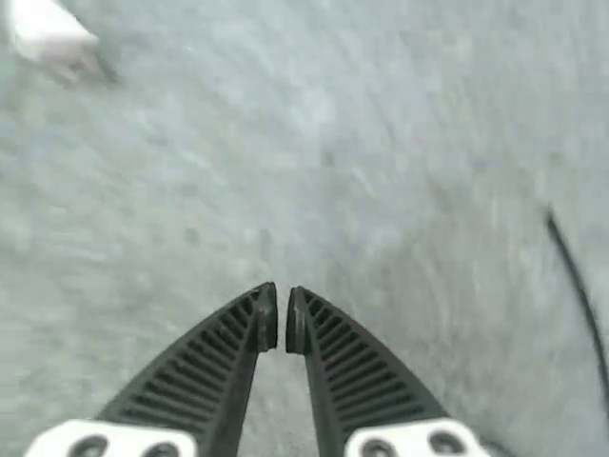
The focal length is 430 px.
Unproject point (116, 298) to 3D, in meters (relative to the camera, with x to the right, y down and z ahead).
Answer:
(-0.079, 0.032, 0.186)

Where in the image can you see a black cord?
[580,287]

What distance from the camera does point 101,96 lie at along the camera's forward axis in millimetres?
187

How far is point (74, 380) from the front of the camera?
0.18m

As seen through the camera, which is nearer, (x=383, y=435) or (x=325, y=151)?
(x=383, y=435)

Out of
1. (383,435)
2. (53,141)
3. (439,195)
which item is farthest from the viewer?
(439,195)

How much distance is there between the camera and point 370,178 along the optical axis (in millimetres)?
214

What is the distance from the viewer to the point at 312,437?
0.20 meters

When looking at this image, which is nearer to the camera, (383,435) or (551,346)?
(383,435)

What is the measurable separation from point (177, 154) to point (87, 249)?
0.06 metres

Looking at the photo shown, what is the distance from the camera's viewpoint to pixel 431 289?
22.0 cm

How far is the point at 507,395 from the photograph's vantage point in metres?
0.23

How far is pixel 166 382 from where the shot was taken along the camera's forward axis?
0.09 metres

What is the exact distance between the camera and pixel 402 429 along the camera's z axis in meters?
0.07

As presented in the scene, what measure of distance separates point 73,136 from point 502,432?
25.4 cm

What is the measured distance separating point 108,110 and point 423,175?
15.2 centimetres

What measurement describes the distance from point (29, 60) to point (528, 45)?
0.806 feet

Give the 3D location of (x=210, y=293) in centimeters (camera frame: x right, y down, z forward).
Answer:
(-4.1, 3.1, 19.6)
